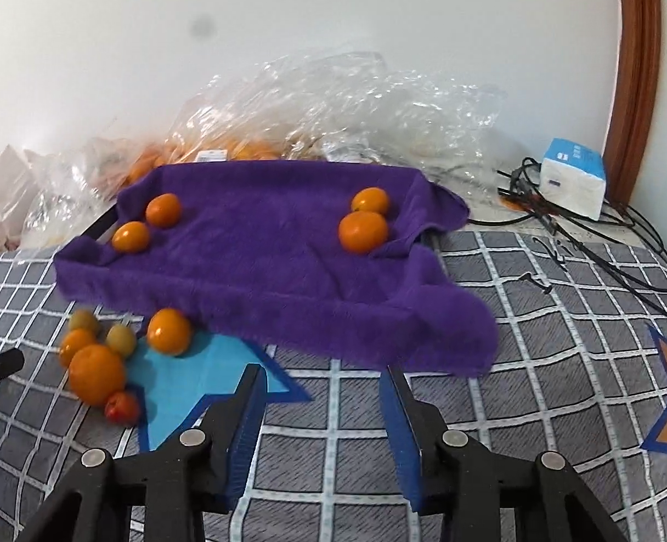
<question>Pixel column 168, row 234 is how far from the camera in cm?</question>
<answer>31.6 centimetres</answer>
<question>I'd like the distance from the camera to pixel column 37, row 282. Report lengths in cm.</question>
<answer>27.5 centimetres</answer>
<question>is pixel column 554, row 325 more distant from the lens than pixel column 369, row 6
Return a boolean.</question>
<answer>false</answer>
